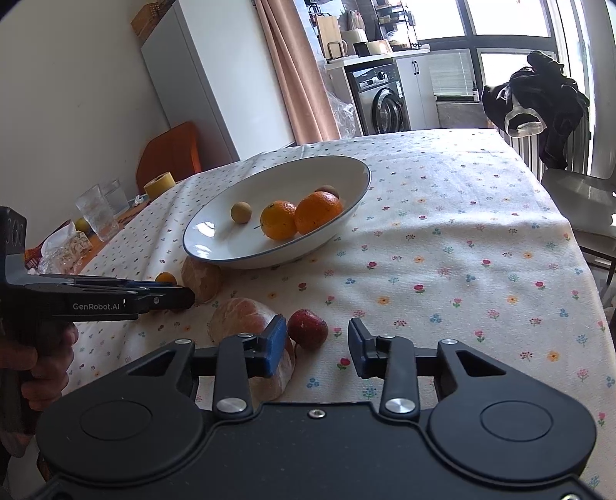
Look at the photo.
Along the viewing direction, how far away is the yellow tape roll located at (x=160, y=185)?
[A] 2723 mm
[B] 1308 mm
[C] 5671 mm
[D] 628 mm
D
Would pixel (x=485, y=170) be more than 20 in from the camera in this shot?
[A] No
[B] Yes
A
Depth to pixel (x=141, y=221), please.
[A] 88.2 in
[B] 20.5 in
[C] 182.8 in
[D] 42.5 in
B
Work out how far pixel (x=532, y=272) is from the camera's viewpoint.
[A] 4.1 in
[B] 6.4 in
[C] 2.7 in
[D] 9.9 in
B
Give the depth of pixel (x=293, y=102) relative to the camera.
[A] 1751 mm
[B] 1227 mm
B
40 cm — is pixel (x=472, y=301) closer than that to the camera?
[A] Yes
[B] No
A
